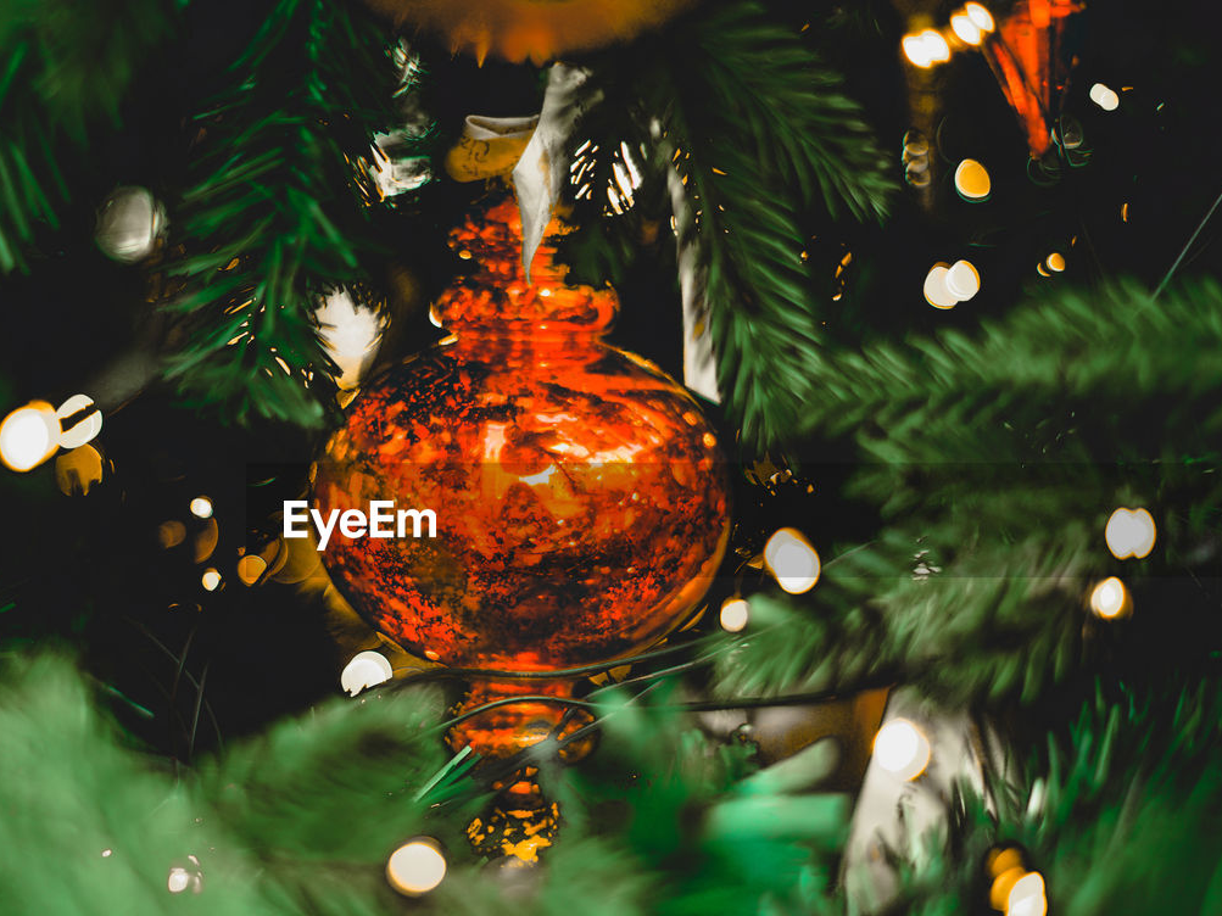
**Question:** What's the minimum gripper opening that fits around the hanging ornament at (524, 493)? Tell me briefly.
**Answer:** Approximately 7.8 centimeters.

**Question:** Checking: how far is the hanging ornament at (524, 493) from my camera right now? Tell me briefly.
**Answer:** Estimated at 19.1 centimeters.

